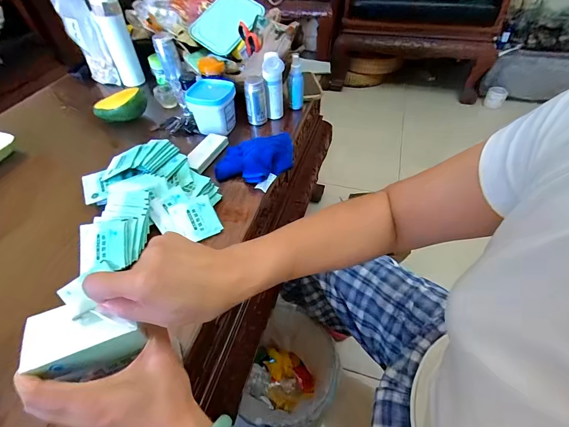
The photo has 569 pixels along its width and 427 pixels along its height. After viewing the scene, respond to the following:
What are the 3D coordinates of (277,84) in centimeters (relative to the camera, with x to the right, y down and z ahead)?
(-1.6, -30.1, 71.3)

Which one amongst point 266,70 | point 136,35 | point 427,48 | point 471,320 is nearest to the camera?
point 471,320

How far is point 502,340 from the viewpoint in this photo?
0.21m

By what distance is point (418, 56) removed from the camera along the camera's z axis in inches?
77.24

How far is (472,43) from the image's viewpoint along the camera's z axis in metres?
1.85

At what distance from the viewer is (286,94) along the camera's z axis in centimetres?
78.0

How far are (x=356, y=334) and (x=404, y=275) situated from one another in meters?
0.15

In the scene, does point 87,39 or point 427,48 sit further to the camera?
point 427,48

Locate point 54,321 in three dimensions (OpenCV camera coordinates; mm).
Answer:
(-202, 95, 268)

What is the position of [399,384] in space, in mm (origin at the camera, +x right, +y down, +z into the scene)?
(168, 248, 442)

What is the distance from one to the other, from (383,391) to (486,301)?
0.896ft

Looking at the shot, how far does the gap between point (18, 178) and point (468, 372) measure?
3.321 ft

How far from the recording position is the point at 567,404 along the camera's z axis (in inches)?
6.06

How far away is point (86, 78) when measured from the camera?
0.95 meters

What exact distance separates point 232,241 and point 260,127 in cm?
35.0

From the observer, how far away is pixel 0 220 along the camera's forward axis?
77.4 cm

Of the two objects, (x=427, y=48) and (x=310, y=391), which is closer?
(x=310, y=391)

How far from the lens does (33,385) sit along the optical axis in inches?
9.43

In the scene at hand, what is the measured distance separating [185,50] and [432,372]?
86.1cm

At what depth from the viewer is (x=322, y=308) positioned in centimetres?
69.6

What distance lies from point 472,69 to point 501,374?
2.24m

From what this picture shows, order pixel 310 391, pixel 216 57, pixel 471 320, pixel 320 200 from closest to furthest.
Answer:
pixel 471 320
pixel 216 57
pixel 310 391
pixel 320 200
